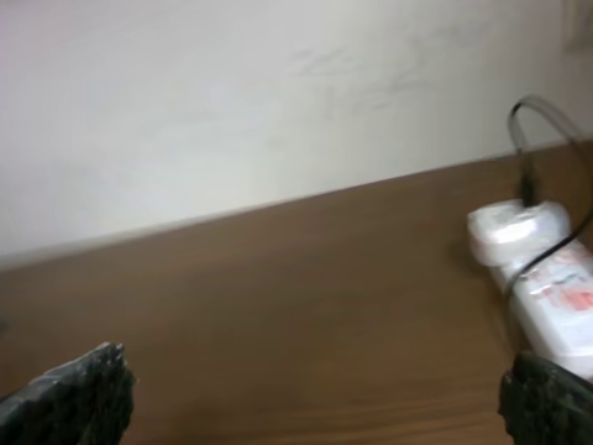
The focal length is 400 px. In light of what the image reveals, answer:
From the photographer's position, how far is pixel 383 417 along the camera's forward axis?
0.888ft

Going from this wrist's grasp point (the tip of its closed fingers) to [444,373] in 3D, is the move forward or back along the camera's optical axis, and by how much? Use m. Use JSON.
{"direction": "forward", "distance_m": 0.193}

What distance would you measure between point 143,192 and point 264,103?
0.245 meters

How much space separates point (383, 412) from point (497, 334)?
0.110 meters

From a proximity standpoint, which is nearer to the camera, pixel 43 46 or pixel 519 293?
pixel 519 293

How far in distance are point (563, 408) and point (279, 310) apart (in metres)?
0.341

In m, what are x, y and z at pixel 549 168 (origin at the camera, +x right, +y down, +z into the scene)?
(0.336, -0.071, 0.510)

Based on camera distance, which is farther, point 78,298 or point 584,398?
point 78,298

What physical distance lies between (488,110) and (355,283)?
339 millimetres

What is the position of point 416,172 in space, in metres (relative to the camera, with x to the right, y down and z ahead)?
(0.185, -0.077, 0.603)

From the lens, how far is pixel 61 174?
25.54 inches

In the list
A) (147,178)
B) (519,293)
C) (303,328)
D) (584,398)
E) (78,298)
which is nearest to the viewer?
(584,398)

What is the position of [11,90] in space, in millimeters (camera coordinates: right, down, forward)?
(-406, -188, 592)

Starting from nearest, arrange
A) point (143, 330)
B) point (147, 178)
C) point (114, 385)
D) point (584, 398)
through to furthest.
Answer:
point (584, 398) → point (114, 385) → point (143, 330) → point (147, 178)

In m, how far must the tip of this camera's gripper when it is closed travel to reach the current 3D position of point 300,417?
0.221

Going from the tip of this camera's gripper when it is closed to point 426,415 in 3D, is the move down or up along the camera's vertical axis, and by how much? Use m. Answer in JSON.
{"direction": "down", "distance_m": 0.095}

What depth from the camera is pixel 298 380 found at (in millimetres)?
320

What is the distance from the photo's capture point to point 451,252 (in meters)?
0.409

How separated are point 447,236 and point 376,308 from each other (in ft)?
0.439

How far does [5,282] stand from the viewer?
63.3 cm

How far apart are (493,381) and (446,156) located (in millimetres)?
390

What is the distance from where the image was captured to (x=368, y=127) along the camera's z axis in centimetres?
57.8

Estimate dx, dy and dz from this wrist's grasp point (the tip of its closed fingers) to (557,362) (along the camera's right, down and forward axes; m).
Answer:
(0.167, 0.058, 0.159)

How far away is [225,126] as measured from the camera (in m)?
0.593

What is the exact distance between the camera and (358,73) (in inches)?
21.39

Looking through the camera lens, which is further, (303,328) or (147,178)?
(147,178)

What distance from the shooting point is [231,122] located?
58.9 centimetres
